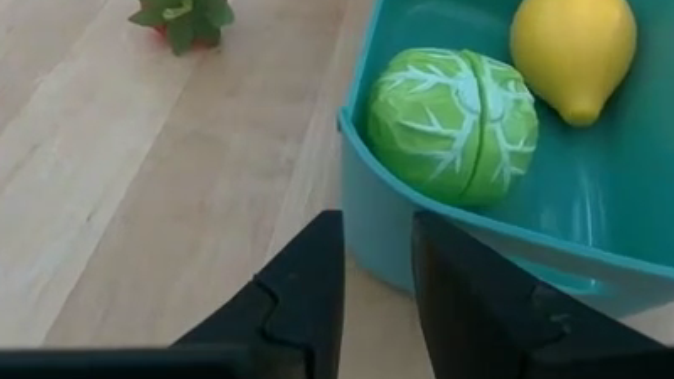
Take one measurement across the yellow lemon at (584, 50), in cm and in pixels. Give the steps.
Actual size: about 4.5 cm
Endpoints: (519, 7), (624, 77)
Apparent size = sqrt((624 - 519)^2 + (77 - 7)^2) = 126 px
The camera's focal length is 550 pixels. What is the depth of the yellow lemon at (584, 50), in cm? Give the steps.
Depth = focal length * actual size / apparent size = 550 * 4.5 / 126 = 19.6 cm
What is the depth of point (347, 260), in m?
0.164
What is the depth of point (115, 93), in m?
0.192
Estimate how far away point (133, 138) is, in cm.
18.1
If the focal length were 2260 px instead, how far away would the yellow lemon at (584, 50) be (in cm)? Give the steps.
Depth = focal length * actual size / apparent size = 2260 * 4.5 / 126 = 80.7 cm
